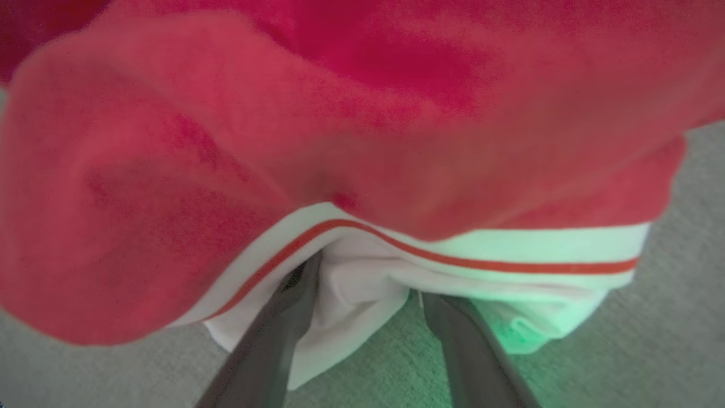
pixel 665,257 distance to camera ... 0.079 metres.
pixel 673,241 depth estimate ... 0.080 metres.
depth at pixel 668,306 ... 0.078 metres.
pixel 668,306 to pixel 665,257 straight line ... 0.015 metres.
